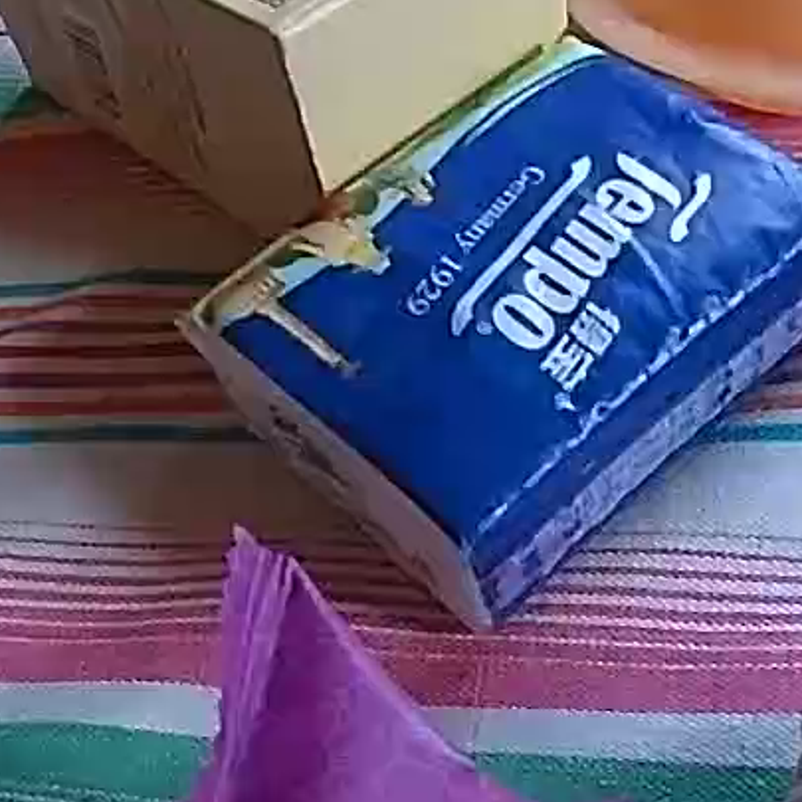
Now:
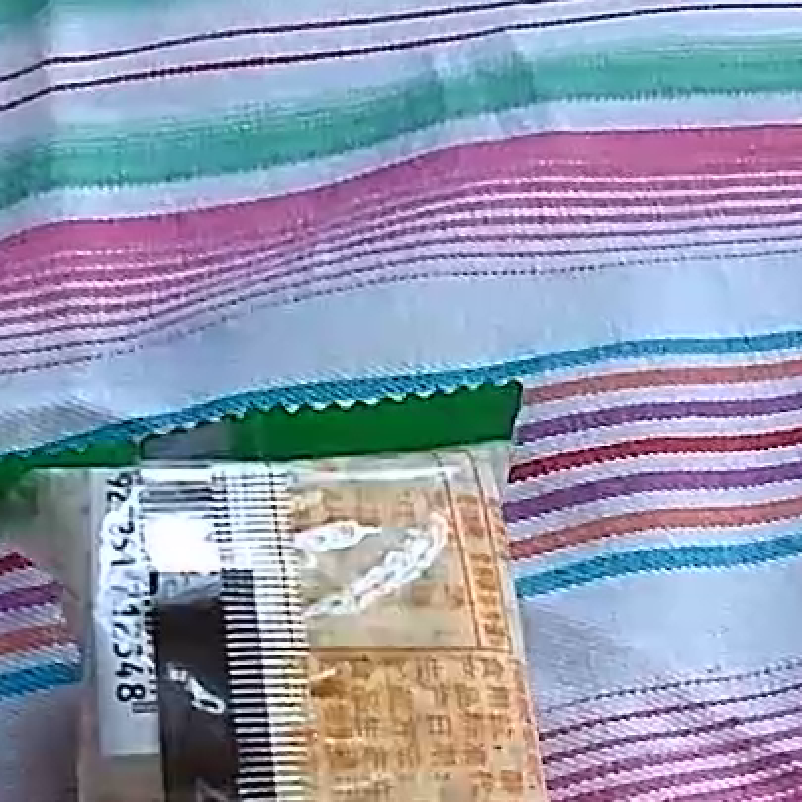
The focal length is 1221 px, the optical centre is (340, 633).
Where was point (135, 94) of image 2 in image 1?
out of view
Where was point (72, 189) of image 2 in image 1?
out of view
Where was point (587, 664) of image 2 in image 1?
out of view
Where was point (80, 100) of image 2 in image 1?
out of view
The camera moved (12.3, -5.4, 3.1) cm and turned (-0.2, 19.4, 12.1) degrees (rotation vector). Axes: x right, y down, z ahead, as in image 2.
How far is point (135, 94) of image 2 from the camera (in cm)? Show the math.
Match in image 1: out of view, so can't triangulate
Depth ≈ 17.8 cm
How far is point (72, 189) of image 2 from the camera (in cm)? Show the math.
Match in image 1: out of view, so can't triangulate
Depth ≈ 17.0 cm
